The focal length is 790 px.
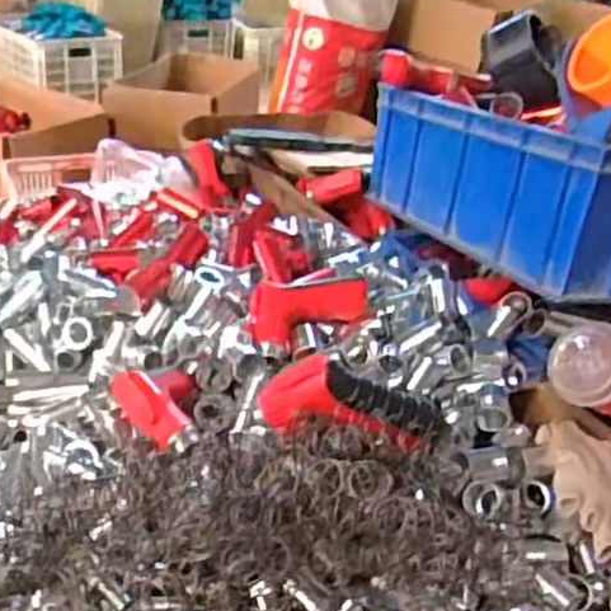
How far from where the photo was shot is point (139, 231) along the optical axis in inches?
38.02

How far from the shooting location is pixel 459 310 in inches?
31.86

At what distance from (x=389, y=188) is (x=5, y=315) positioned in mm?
488

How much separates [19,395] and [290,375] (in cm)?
28.2

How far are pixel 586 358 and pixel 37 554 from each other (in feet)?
1.44

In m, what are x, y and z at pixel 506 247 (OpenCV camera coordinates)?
(0.199, -0.056, 0.818)

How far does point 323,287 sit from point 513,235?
0.658 ft

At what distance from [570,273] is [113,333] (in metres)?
0.43

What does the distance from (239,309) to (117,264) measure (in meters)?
0.17

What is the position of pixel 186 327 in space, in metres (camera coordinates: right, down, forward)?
(-0.111, 0.021, 0.727)

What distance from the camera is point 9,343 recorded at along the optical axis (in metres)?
0.79

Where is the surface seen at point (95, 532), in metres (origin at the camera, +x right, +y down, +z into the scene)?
(-0.133, 0.144, 0.484)

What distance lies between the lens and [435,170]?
923 millimetres

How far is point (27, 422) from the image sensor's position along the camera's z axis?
69.1cm

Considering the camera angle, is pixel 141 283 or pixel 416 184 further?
pixel 416 184

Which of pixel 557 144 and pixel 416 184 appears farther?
pixel 416 184

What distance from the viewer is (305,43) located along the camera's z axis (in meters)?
2.81

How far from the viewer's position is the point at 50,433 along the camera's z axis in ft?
2.04

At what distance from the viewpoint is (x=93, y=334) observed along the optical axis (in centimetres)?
76.2

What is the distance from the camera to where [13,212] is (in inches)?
45.96
